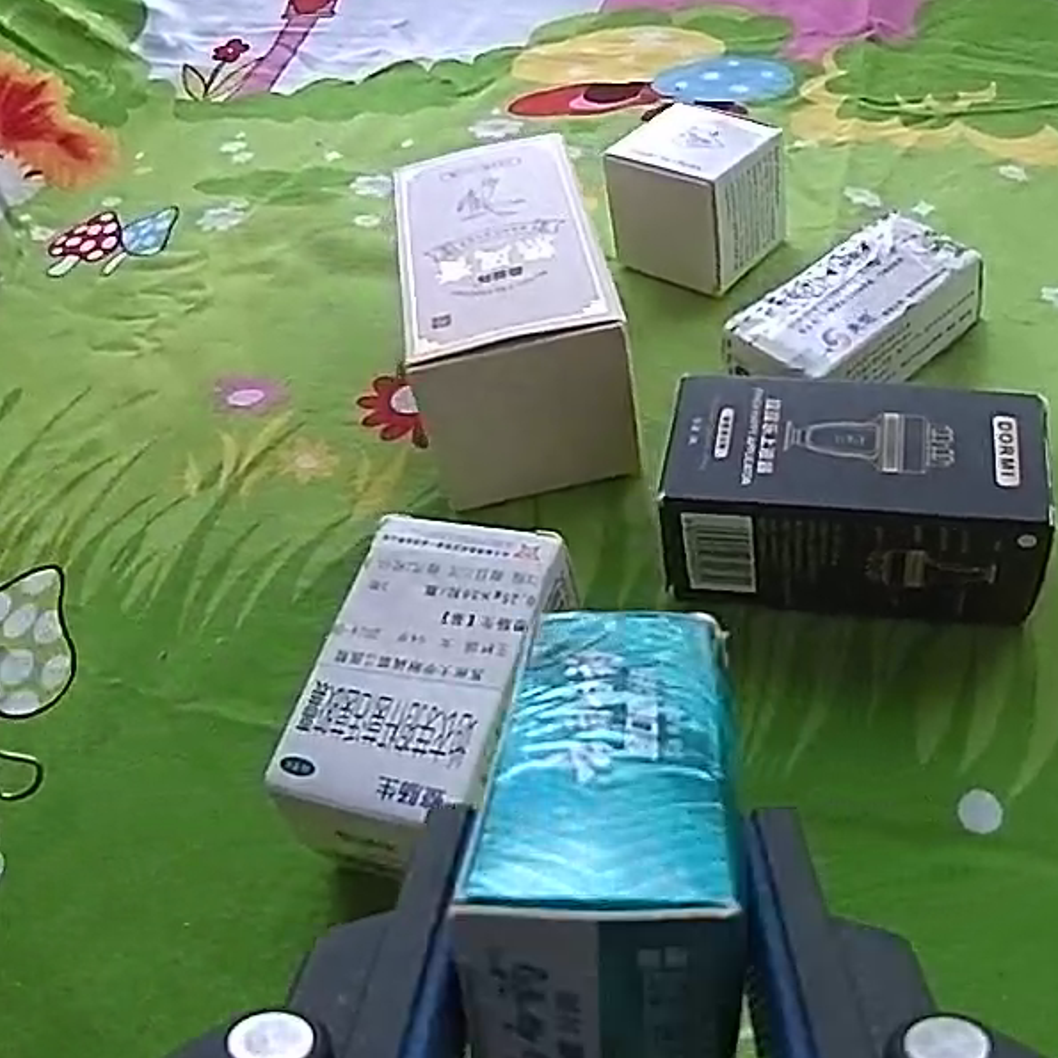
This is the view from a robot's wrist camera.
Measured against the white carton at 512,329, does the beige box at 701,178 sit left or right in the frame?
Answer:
right
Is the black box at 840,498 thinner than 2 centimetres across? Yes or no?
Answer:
no
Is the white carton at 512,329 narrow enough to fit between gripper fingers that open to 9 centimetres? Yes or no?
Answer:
yes
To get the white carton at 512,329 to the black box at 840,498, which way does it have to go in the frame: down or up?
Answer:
down
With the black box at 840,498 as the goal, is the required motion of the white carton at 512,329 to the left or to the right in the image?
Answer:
right
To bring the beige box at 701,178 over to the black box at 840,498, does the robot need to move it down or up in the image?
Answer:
down
